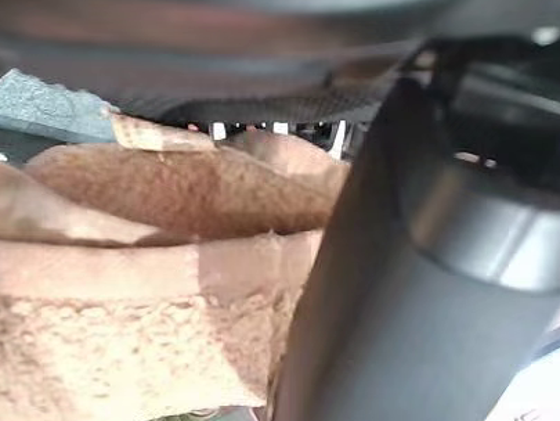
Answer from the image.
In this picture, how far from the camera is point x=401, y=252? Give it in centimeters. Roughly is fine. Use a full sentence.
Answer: In this image, the depth of point x=401, y=252 is roughly 5 centimeters.
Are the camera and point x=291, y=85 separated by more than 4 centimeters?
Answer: Yep.
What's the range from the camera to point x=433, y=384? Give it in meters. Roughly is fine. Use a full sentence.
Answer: Point x=433, y=384 appears at a camera distance of 0.06 meters.
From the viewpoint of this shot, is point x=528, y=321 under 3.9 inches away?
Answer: Yep.
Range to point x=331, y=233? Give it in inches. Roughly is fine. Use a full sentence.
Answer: Relative to the camera, point x=331, y=233 sits at a depth of 3 inches.
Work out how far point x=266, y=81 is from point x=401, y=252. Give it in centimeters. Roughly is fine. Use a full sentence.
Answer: The actual distance between point x=266, y=81 and point x=401, y=252 is close to 3 centimeters.
